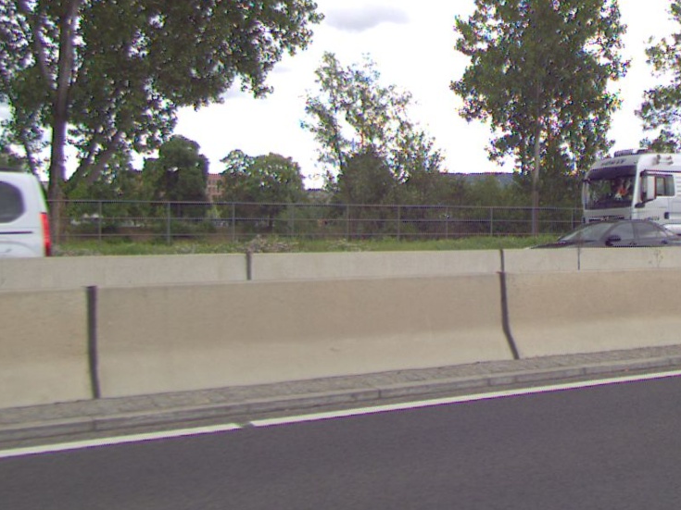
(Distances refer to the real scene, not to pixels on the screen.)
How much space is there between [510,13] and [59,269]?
30.8m

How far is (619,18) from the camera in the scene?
121 ft

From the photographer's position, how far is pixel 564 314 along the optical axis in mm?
8471

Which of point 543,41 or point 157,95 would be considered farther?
point 543,41

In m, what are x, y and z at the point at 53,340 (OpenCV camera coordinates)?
(-1.92, 0.55, 6.56)

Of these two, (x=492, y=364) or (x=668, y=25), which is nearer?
(x=492, y=364)

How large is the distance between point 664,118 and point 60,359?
43621 mm

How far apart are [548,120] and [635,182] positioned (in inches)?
749

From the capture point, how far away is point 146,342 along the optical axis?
6808 millimetres

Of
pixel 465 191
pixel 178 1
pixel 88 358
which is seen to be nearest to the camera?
pixel 88 358

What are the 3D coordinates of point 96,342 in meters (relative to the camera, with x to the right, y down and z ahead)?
(-1.66, 0.58, 6.64)

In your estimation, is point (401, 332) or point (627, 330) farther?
point (627, 330)

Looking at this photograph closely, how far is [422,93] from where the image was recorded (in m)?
39.7

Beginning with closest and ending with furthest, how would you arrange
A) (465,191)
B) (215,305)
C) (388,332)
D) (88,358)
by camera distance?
(88,358) < (215,305) < (388,332) < (465,191)

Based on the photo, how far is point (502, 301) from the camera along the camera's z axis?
8.19m

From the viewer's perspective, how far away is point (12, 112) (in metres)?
33.2

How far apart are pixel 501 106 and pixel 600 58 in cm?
455

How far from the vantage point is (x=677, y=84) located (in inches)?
1755

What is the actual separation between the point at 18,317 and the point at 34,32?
1000 inches

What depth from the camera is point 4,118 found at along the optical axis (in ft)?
98.9

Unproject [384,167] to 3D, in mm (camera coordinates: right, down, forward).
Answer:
(1822, -3410, 36718)

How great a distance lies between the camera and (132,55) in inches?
1163

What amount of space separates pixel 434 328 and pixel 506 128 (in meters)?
33.3
